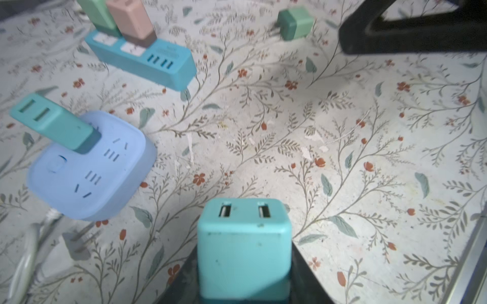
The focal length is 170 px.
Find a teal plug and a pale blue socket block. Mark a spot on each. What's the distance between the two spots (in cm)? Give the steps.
Teal plug: at (41, 114), depth ~ 14.1 cm
Pale blue socket block: at (244, 240), depth ~ 6.9 cm
Gap in the image plane ~ 17.8 cm
Depth gap = 14.1 - 6.9 = 7.2 cm
Straight-line distance = sqrt(gap in the image plane**2 + depth gap**2) = sqrt(17.8**2 + 7.2**2) = 19.2 cm
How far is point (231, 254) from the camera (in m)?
0.069
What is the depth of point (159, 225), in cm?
17.8
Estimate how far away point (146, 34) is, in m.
0.227
